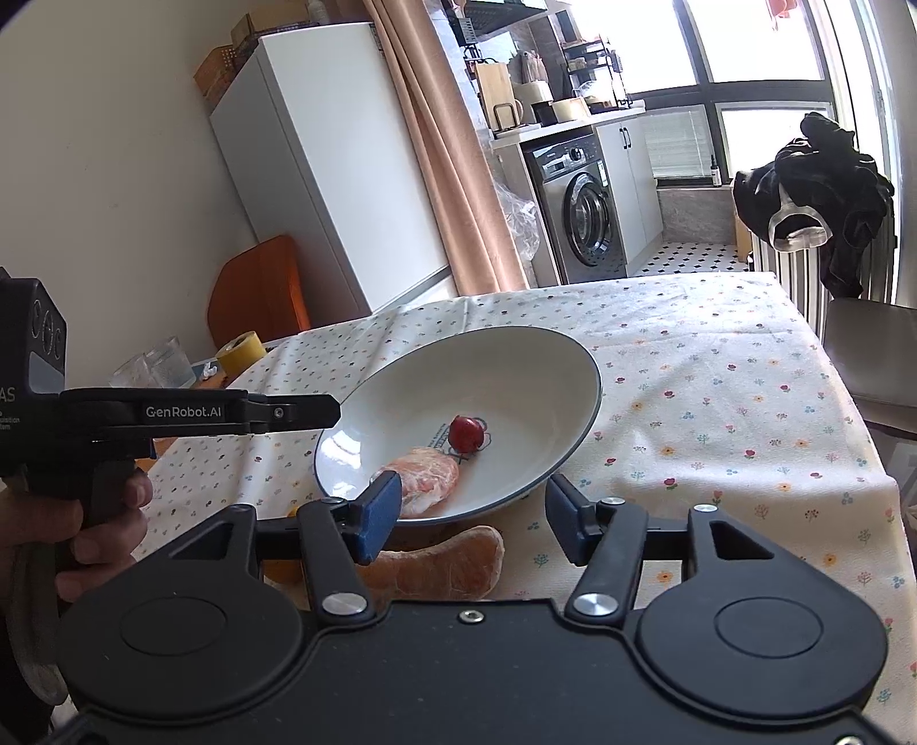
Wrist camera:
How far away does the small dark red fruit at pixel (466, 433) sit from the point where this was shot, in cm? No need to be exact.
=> 29 cm from the camera.
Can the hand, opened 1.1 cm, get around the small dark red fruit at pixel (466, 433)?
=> no
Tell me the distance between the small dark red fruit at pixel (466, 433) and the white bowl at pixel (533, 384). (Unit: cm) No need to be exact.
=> 7 cm or so.
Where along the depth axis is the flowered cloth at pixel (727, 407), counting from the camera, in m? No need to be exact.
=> Close to 0.25 m.
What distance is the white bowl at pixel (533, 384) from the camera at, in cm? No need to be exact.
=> Roughly 32 cm.
